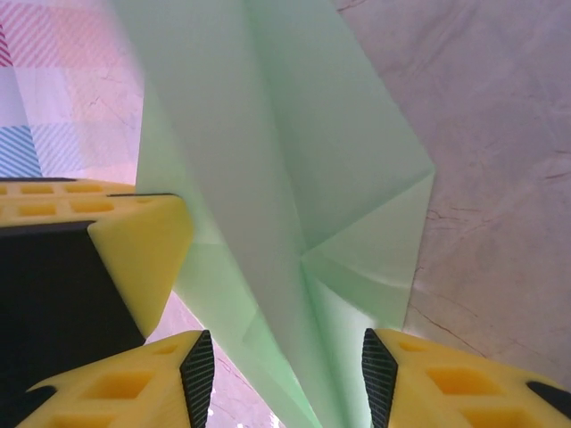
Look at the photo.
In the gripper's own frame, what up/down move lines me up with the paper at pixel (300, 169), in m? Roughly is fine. up 0.04 m
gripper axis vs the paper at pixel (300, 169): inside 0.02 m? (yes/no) no
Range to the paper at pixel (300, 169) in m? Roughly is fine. 0.11 m
